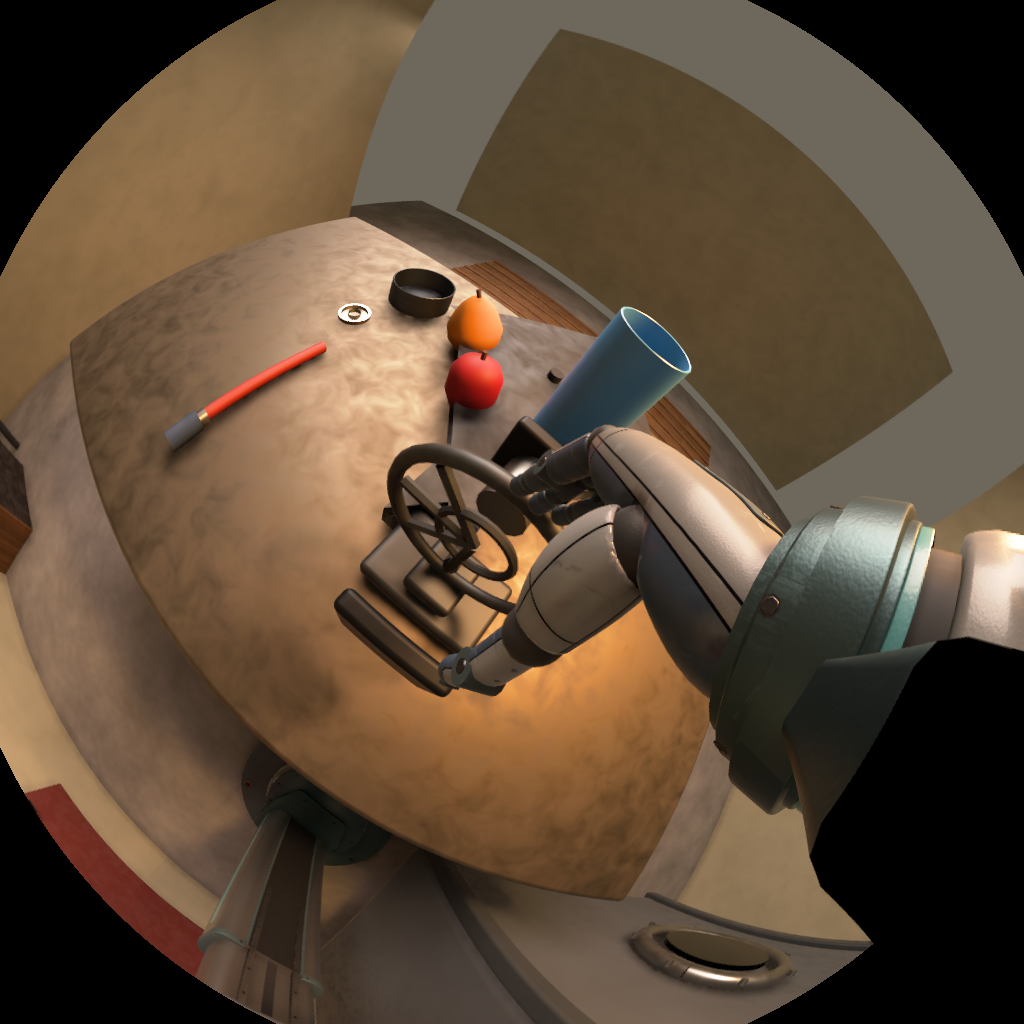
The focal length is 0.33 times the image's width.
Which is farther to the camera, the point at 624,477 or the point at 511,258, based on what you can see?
the point at 511,258

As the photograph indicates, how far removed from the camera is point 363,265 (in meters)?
0.66

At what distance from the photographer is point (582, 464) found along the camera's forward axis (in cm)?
13.8

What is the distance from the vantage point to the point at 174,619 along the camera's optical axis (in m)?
0.26

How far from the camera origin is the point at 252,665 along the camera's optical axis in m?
0.29

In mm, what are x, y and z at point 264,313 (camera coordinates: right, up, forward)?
(-510, 409, 483)

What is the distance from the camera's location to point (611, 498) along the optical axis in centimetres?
9.7

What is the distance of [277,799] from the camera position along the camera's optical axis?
0.56 meters

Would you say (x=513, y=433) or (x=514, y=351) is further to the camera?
(x=514, y=351)

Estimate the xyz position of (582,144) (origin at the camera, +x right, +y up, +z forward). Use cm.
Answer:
(71.5, 372.7, 192.3)

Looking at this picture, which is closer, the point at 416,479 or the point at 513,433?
the point at 513,433

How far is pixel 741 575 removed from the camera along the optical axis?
0.168ft

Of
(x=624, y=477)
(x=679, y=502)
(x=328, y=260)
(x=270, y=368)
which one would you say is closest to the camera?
(x=679, y=502)

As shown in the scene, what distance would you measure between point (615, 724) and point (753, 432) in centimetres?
395.2

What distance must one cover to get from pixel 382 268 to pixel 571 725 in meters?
1.08

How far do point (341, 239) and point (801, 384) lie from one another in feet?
13.10

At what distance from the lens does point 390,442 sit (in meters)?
0.50

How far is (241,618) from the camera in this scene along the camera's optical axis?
30.7 centimetres

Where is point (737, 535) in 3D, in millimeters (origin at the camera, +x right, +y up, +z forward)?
(45, -5, 57)

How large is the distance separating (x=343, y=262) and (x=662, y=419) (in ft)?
8.25

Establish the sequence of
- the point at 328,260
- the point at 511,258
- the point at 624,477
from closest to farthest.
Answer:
the point at 624,477 < the point at 328,260 < the point at 511,258

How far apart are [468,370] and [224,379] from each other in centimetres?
43.4

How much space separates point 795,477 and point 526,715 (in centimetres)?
440.1
